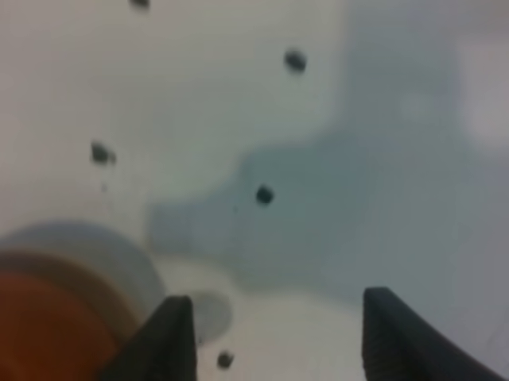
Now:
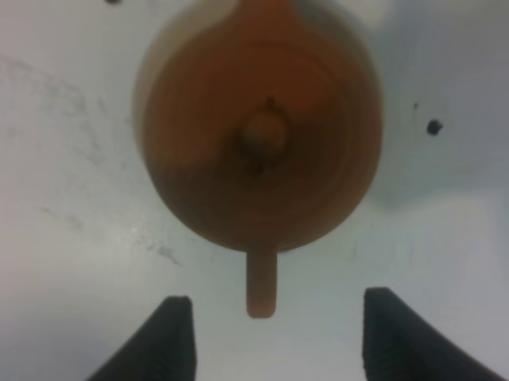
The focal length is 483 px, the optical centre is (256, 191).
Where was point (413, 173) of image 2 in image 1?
out of view
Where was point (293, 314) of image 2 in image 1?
out of view
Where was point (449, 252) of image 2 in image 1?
out of view
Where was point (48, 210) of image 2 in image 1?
out of view
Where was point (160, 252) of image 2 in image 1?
out of view
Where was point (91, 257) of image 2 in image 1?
out of view
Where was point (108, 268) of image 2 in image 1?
out of view
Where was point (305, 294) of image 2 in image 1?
out of view
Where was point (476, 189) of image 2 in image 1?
out of view
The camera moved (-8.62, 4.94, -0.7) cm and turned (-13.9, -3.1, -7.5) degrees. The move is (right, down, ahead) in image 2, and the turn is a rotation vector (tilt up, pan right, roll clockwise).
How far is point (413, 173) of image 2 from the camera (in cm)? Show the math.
Same point in image 1: out of view, so can't triangulate
Depth by eye ≈ 22.2 cm
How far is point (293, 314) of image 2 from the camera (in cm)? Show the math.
Same point in image 1: out of view, so can't triangulate
Depth by eye ≈ 23.5 cm
